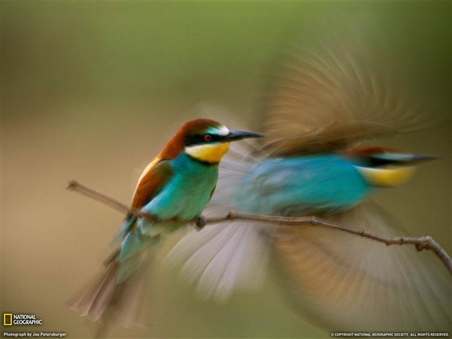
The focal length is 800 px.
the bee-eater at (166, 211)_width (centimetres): 5.7
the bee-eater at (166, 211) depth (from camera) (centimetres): 82.4
